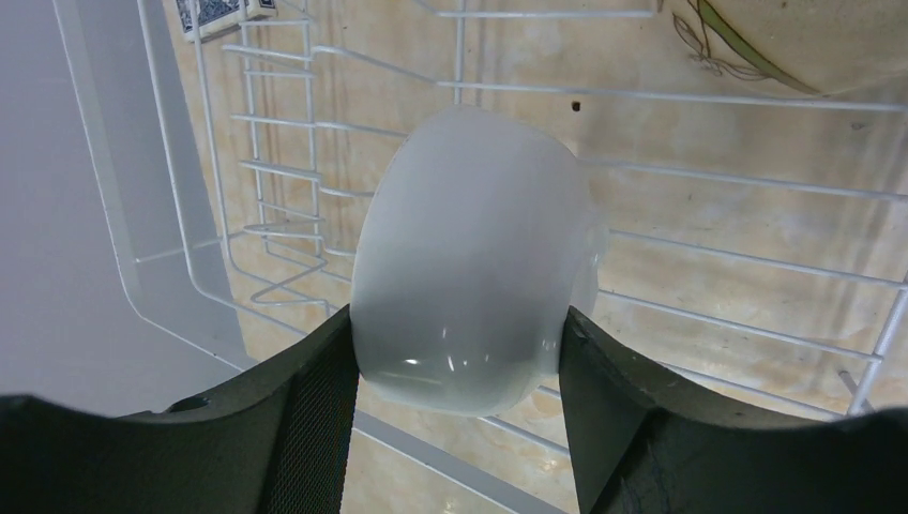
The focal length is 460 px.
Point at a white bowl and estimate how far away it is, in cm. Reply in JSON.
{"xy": [470, 268], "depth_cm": 12.4}
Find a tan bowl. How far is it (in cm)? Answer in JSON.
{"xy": [792, 38], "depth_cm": 12.3}
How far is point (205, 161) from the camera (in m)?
0.409
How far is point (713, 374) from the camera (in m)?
0.231
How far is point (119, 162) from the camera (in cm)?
40.3
